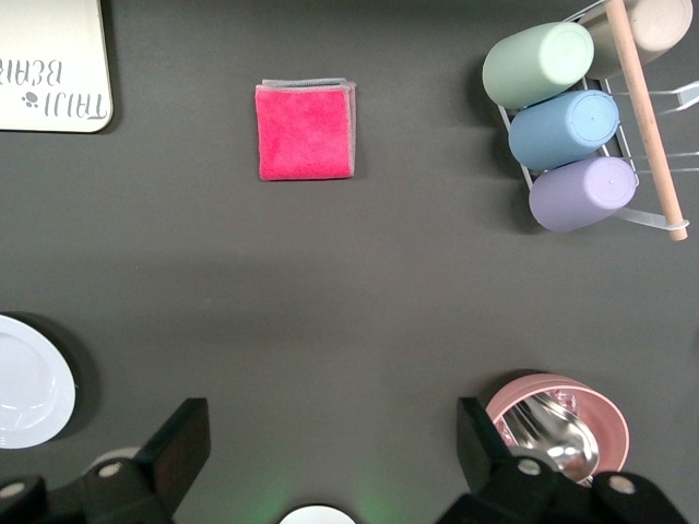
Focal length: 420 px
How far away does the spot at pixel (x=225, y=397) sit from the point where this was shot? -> 0.649 metres
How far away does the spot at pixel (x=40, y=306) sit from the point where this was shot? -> 0.615 metres
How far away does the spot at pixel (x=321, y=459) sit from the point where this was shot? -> 0.673 metres
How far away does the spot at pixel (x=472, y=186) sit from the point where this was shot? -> 0.560 metres
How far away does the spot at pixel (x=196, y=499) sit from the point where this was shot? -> 0.698 metres
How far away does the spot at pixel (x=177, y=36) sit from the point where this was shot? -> 0.518 metres
